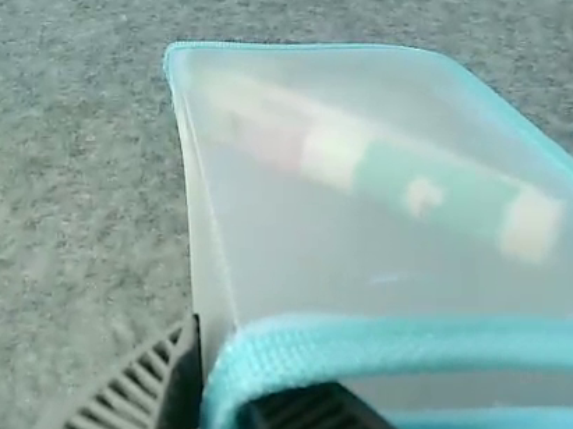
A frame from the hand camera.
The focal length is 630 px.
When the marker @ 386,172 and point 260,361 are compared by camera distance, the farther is the marker @ 386,172.
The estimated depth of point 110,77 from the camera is 31.1 cm.
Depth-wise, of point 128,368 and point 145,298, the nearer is point 128,368.
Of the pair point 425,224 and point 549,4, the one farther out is point 549,4.
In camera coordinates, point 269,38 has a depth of 33.0 cm.
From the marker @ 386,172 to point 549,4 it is 17.3 cm.
